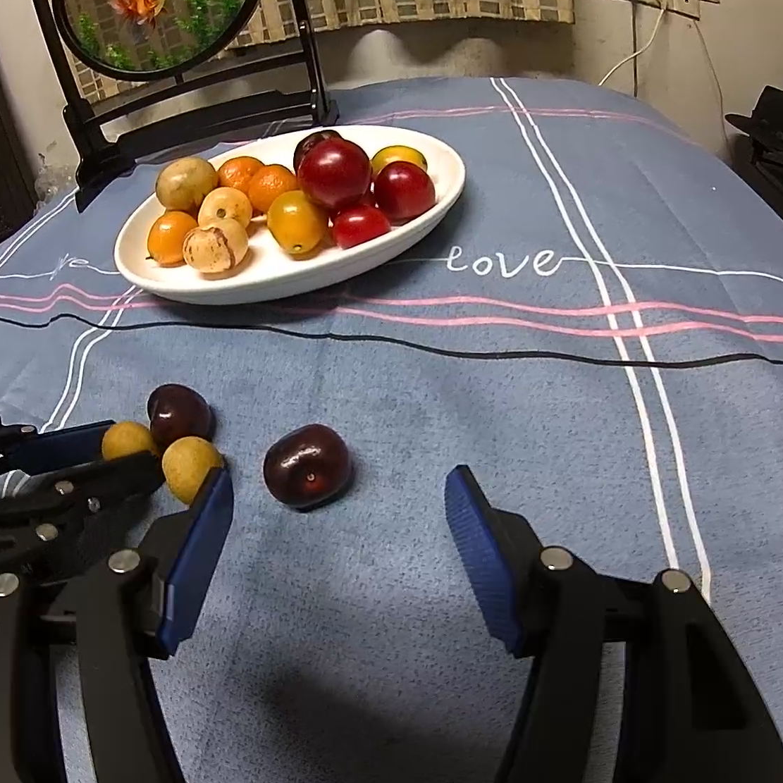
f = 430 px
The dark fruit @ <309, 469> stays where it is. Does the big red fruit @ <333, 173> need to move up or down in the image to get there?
down

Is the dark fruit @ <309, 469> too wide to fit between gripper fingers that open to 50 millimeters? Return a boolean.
false

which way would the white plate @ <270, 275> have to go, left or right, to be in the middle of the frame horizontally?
right

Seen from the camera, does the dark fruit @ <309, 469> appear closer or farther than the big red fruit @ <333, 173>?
closer

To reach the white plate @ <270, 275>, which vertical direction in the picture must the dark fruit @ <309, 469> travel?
up

